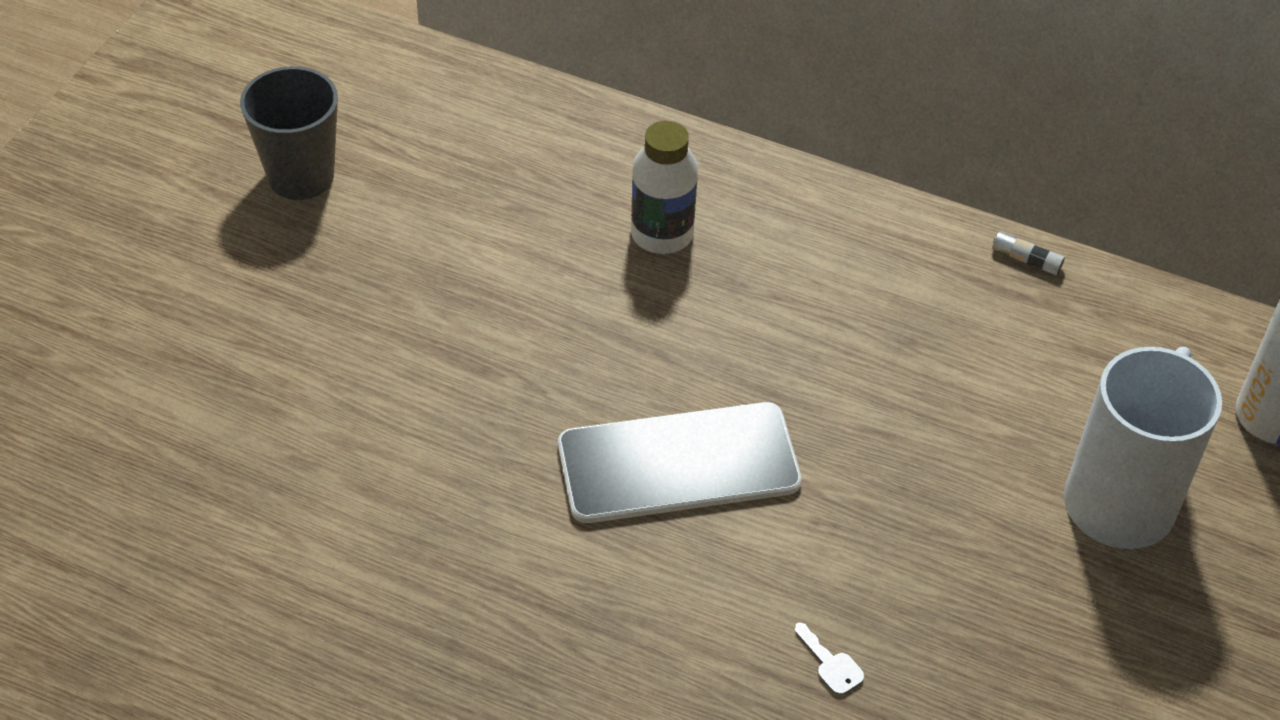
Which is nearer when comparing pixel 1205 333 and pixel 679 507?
pixel 679 507

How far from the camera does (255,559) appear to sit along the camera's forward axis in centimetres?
119.8

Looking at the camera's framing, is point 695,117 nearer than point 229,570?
No

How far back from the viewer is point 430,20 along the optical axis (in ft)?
6.719

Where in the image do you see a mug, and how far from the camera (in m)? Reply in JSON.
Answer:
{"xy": [1131, 464], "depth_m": 1.156}

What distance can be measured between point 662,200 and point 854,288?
0.151 meters

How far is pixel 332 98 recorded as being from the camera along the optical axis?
136.3 centimetres

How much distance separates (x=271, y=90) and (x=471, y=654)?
0.462m

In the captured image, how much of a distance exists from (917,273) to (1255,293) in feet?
1.985

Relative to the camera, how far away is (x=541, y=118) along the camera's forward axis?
57.38 inches

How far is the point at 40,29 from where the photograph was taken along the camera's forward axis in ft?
9.504

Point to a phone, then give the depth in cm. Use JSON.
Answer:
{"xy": [678, 462], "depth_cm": 124.4}

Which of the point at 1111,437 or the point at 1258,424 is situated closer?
the point at 1111,437

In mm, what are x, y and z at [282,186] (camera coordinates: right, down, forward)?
(-259, -126, 1386)

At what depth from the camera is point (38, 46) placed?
2.873 meters

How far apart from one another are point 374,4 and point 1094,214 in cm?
145.3

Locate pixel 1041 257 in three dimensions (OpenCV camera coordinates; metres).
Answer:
(0.285, -0.073, 1.361)

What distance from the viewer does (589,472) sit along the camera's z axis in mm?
1237

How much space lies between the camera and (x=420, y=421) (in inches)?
50.01
